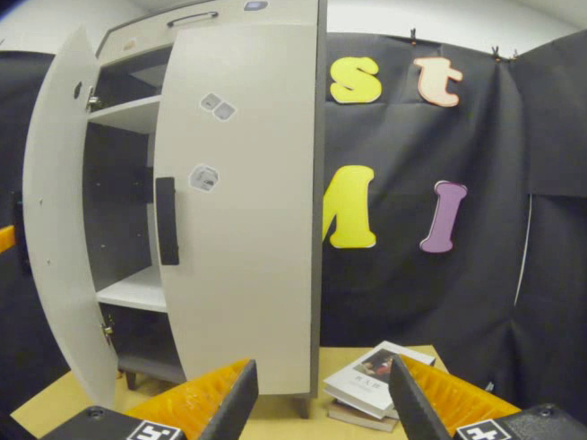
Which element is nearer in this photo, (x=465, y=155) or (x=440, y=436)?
(x=440, y=436)

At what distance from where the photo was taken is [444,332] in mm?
944

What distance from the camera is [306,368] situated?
1.542ft

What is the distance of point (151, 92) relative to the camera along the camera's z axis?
2.283ft

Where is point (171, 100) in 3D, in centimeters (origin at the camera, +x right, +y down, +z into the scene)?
(-20.3, -22.8, 40.9)

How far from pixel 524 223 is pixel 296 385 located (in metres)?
1.013

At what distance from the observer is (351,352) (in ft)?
2.811

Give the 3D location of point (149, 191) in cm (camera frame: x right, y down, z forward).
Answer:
(-41.7, -10.3, 75.4)

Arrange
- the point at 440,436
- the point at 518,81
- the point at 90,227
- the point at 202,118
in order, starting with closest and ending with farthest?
the point at 440,436, the point at 202,118, the point at 90,227, the point at 518,81

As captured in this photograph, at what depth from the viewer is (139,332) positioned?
66.9cm

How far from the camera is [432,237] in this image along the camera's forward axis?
92.6cm

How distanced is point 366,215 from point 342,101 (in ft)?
1.555

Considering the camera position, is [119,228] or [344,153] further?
[344,153]

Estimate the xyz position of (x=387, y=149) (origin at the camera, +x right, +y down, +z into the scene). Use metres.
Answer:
(0.315, -0.282, 0.921)

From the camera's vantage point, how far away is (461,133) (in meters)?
0.877

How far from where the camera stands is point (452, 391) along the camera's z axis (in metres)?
0.085

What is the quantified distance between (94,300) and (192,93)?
52.5cm

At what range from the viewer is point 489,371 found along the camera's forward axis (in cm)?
87.9

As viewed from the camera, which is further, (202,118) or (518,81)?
(518,81)

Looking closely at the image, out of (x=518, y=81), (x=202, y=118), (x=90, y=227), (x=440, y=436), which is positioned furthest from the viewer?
(x=518, y=81)

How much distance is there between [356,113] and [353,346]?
39.11 inches

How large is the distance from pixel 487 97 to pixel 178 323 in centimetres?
127.9

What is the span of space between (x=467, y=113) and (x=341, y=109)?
1.562ft
